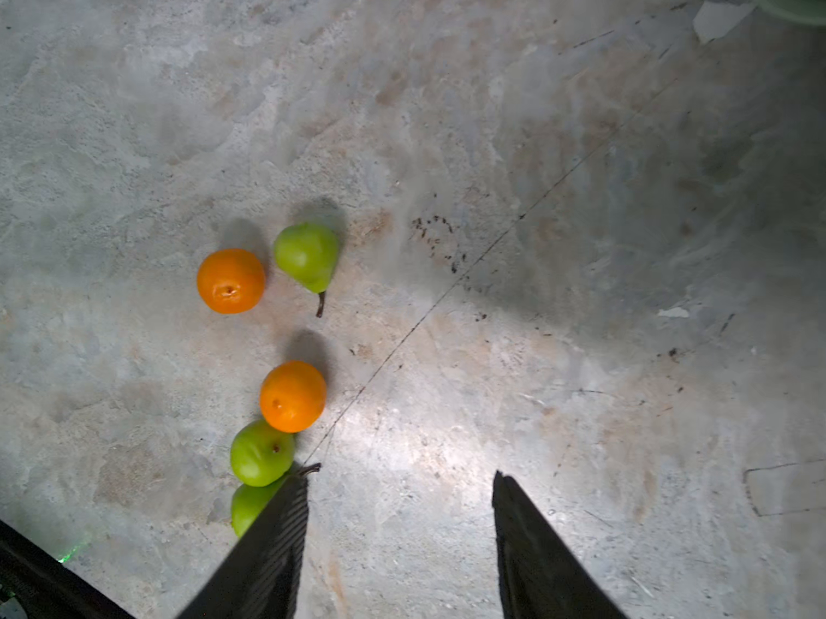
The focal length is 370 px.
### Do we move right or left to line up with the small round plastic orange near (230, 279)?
left

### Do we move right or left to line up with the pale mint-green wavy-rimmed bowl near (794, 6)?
right

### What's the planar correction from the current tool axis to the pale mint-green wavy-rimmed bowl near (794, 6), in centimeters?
10.6 centimetres to the right; 10.6 centimetres up

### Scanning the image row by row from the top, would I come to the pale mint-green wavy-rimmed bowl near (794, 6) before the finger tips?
yes

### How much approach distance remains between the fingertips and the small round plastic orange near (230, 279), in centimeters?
10.1 centimetres

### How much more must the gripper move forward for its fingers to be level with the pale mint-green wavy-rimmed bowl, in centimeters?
5.4 centimetres

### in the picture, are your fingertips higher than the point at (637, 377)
no

